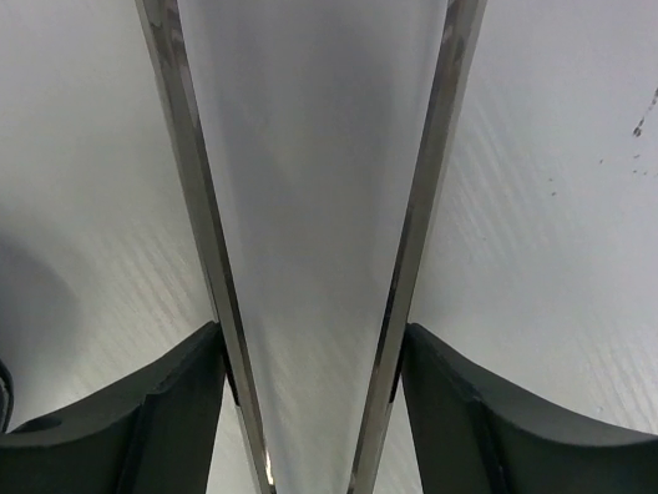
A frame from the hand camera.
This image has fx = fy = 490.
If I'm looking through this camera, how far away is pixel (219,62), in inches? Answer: Approximately 5.1 in.
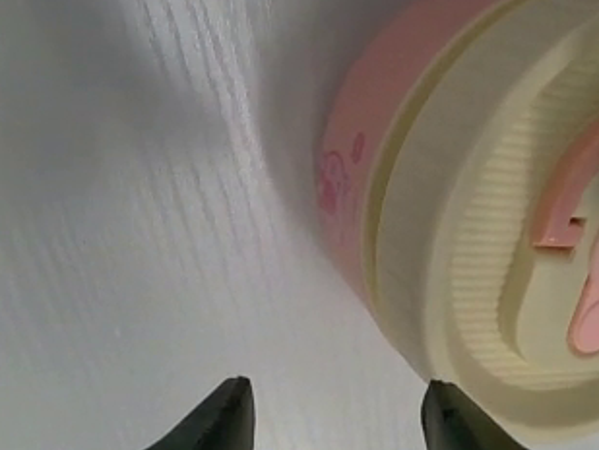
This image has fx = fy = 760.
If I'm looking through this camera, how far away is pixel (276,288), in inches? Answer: Approximately 8.9 in.
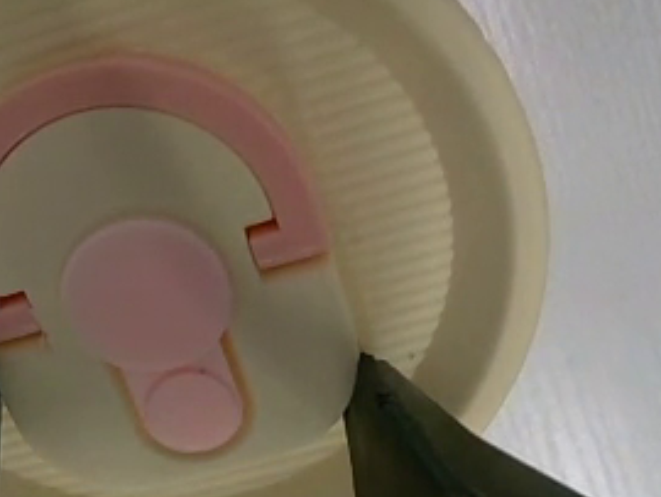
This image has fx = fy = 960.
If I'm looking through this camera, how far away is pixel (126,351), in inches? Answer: Approximately 5.4 in.
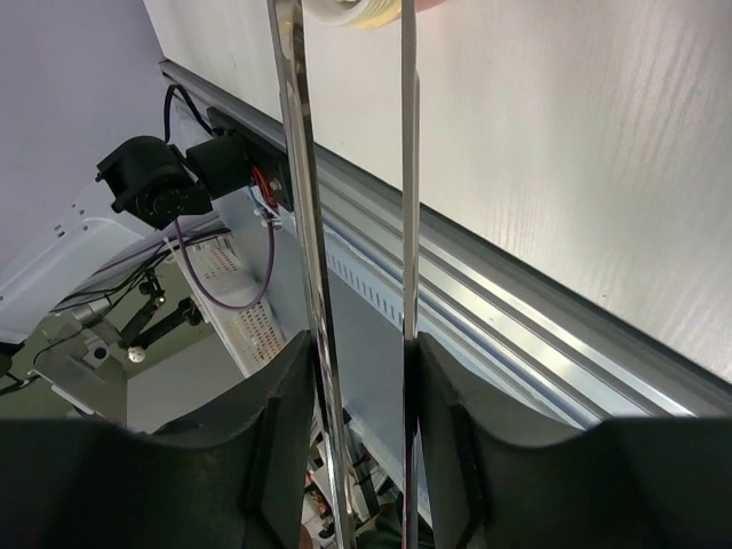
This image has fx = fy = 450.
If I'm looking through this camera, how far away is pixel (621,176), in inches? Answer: Approximately 6.8 in.
